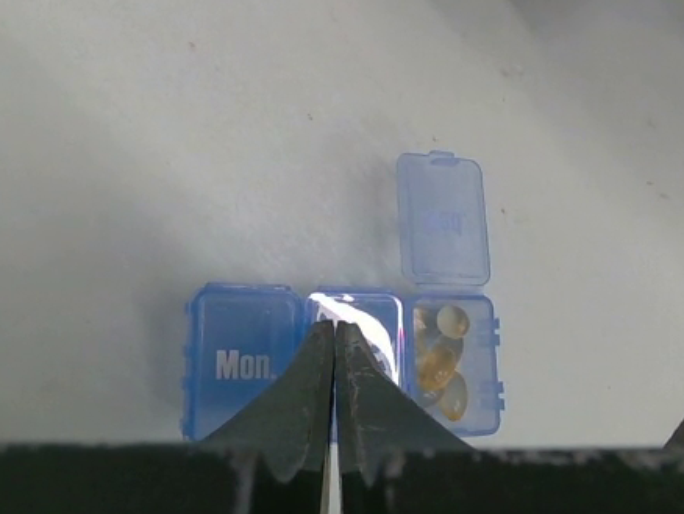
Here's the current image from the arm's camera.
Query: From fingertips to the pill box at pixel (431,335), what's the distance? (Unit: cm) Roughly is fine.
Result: Approx. 3 centimetres.
